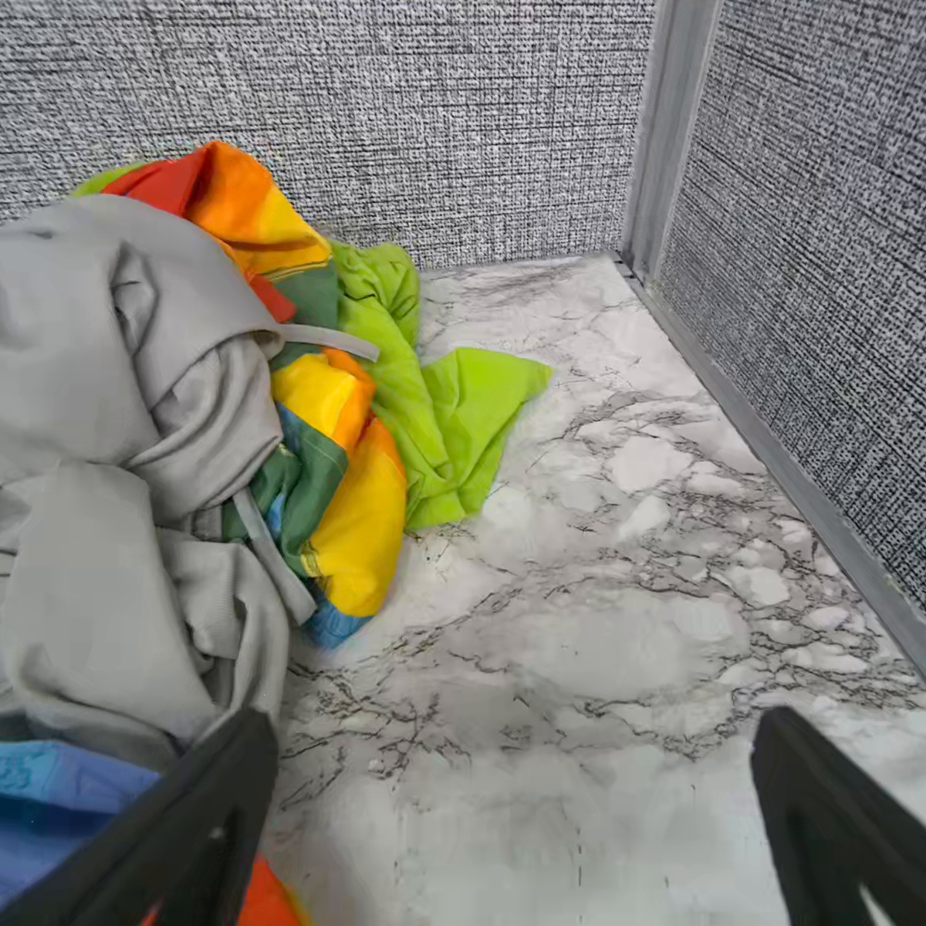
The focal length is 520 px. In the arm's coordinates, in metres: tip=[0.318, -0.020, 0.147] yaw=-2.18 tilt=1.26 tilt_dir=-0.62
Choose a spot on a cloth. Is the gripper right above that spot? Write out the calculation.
Cloth: pixel (36, 410)
Where the gripper would land: (501, 878)
Offset right in the image ≈ -0.175 m
Offset up in the image ≈ 0.116 m
Image right, in the arm's axes = (cos(yaw), sin(yaw)) = (cos(-2.18), sin(-2.18)) = (-0.572, -0.820)
Image up, in the arm's axes = (-sin(yaw), cos(yaw)) = (0.820, -0.572)
Move = offset right × image right + offset up × image up = -0.175 × (-0.572, -0.820) + 0.116 × (0.820, -0.572) = (0.195, 0.077) m
New position = tip + move = (0.318, -0.020) + (0.195, 0.077) = (0.513, 0.057) m
Distance to move = √(0.195² + 0.077²) = 0.210 m
Lined up (within 0.02 m)? 0.210 ≥ 0.02, so no
